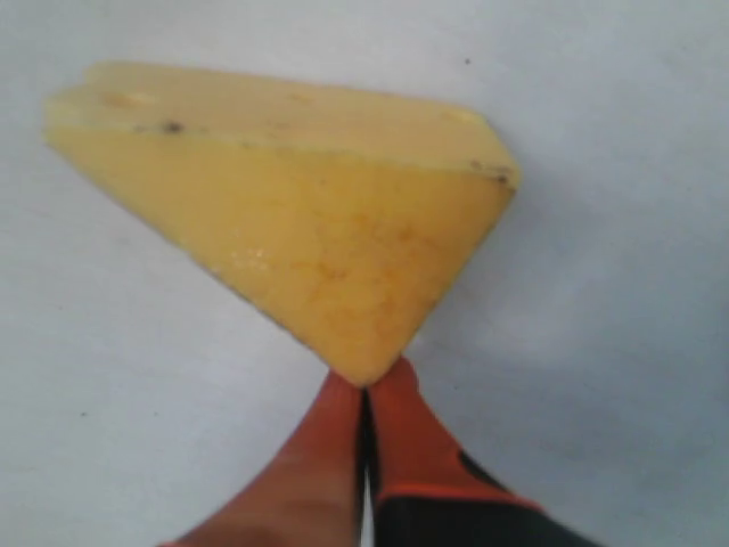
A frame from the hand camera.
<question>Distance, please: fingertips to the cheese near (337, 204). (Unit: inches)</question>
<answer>2.1 in away.</answer>
